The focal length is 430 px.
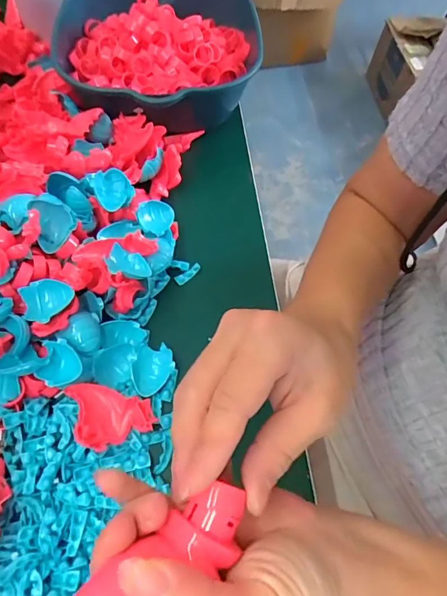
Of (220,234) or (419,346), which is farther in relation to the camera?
(220,234)

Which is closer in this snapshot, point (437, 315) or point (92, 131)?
point (437, 315)

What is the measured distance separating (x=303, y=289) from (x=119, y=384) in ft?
0.630

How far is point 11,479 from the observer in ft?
1.143

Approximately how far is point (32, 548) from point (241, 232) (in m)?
0.376

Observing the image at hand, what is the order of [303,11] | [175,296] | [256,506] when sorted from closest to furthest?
[256,506] < [175,296] < [303,11]

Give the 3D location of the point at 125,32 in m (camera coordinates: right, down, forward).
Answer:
(-0.124, -0.335, 0.514)

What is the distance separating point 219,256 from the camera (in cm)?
51.0

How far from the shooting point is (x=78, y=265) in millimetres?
383

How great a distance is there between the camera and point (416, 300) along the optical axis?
368mm

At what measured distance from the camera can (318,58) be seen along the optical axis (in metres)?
1.840

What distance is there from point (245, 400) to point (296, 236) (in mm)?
1264

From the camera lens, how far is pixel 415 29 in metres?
1.580

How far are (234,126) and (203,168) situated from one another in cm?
7.1

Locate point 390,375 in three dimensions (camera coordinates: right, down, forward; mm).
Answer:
(141, 65, 377)

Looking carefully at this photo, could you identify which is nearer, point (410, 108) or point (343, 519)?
point (343, 519)

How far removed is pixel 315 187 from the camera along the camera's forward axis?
57.09 inches

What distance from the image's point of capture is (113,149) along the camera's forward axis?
0.487 meters

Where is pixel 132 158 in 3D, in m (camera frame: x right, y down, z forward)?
(-0.104, -0.159, 0.473)

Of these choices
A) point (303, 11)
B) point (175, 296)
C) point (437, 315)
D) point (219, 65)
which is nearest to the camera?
point (437, 315)

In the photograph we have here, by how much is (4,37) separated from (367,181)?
52.0 centimetres

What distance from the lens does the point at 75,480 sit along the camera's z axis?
13.71 inches

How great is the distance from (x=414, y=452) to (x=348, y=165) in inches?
54.05
